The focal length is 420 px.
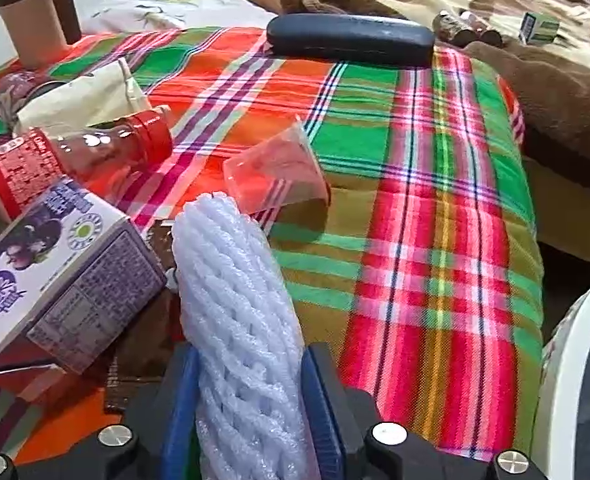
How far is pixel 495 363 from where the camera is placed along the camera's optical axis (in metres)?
0.132

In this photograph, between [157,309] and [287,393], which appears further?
[157,309]

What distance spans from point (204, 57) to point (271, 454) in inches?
13.04

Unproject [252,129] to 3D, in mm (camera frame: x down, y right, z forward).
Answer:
(-67, -25, 246)

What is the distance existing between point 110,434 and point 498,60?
0.594 metres

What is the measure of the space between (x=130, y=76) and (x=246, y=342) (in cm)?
21.1

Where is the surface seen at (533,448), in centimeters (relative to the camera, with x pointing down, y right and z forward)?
(6.8, 8.3, 11.2)

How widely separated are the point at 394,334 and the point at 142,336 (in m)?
0.090

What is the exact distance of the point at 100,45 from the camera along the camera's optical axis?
40.2 centimetres

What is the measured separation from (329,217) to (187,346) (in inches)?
3.92

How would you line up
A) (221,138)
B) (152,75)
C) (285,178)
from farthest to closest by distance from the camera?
(152,75) → (221,138) → (285,178)

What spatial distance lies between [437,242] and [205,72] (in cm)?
23.8

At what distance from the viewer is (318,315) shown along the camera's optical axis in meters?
0.152

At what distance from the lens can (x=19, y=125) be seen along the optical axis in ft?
0.636

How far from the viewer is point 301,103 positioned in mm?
271

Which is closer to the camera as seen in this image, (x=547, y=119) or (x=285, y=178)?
(x=285, y=178)

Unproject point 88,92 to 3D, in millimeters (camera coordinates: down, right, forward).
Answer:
(-93, -126, 226)

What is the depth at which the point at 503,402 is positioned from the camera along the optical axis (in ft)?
0.400

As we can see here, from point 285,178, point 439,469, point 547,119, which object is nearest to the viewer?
point 439,469

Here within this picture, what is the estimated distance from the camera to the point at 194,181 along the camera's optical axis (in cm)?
21.1

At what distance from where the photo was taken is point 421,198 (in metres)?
0.195

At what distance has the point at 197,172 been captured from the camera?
21.7 centimetres

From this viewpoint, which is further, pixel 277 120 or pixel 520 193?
pixel 277 120
